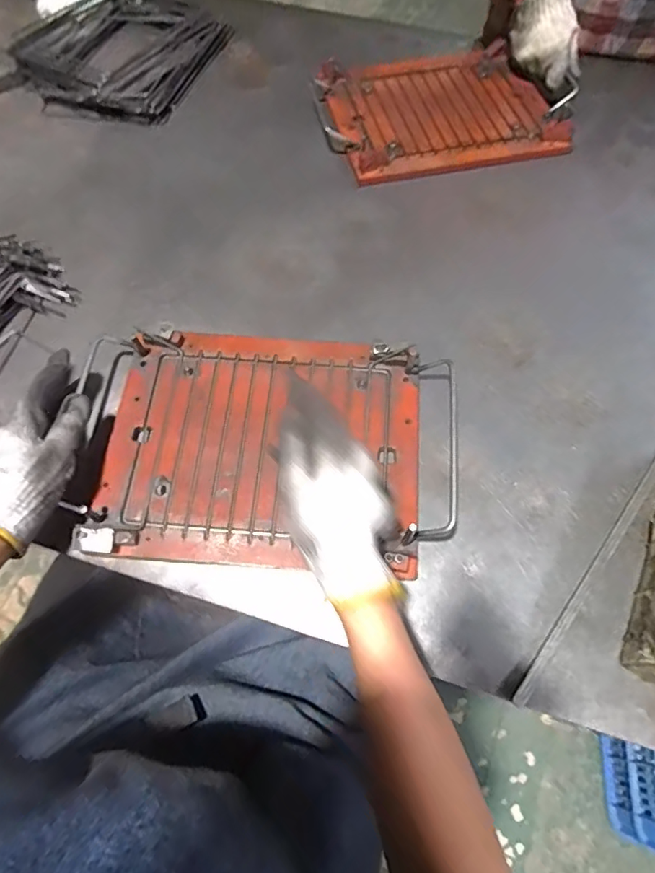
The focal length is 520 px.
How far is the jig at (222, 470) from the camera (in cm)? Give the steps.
Endpoints: (88, 439), (457, 465)
Physical size ≈ 36.5 cm
Size in pixels = √((457 - 88)² + (465 - 439)²) = 370 px
Distance = focal length · physical size / size in pixels = 520 · 36.5 / 370 = 51.3 cm
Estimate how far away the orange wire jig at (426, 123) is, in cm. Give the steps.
Endpoints: (328, 145), (562, 109)
Physical size ≈ 34.0 cm
Size in pixels = √((562 - 328)² + (145 - 109)²) = 237 px
Distance = focal length · physical size / size in pixels = 520 · 34.0 / 237 = 74.6 cm
